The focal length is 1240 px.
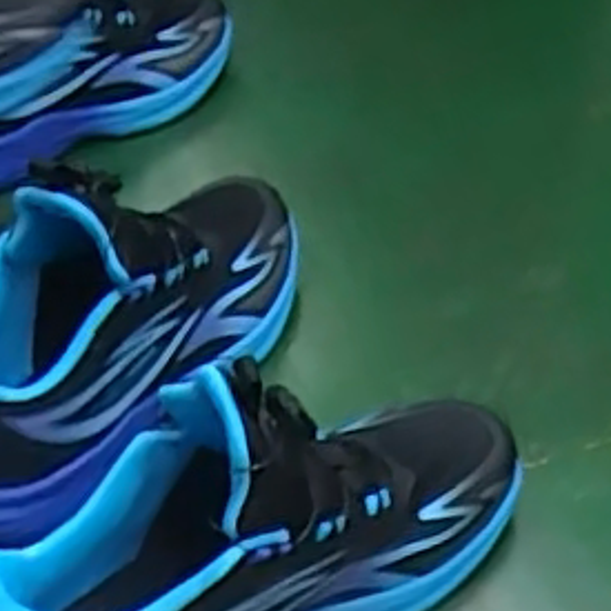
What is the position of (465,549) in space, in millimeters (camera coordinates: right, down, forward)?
(78, 119, 608)

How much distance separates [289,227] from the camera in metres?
0.758

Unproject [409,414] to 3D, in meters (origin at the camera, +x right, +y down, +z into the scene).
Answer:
(0.054, 0.056, 0.645)

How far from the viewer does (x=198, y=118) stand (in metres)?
0.935

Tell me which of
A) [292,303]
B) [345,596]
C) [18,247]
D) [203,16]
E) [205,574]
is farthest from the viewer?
[203,16]

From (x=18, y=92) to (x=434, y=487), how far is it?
30.2cm

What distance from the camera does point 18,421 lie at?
59.9cm

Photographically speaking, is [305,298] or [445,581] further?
[305,298]

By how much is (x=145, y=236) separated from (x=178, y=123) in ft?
0.898

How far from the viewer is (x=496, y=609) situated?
2.048 ft

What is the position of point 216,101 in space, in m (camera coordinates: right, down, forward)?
(-0.069, -0.158, 0.955)

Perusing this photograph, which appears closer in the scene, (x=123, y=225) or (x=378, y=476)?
(x=378, y=476)

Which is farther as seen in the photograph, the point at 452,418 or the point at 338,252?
the point at 338,252

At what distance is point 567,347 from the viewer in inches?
29.46

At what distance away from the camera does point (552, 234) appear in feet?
2.647

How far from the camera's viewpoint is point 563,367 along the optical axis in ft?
2.415

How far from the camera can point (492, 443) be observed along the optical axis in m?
0.630

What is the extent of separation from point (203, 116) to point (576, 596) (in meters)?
0.477

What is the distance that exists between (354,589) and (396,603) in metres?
0.033

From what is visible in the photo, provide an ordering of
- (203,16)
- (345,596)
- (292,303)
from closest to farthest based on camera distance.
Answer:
(345,596) → (292,303) → (203,16)

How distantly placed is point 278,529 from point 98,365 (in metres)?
0.157

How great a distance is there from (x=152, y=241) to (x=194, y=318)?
4.9 centimetres

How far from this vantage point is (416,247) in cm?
80.5
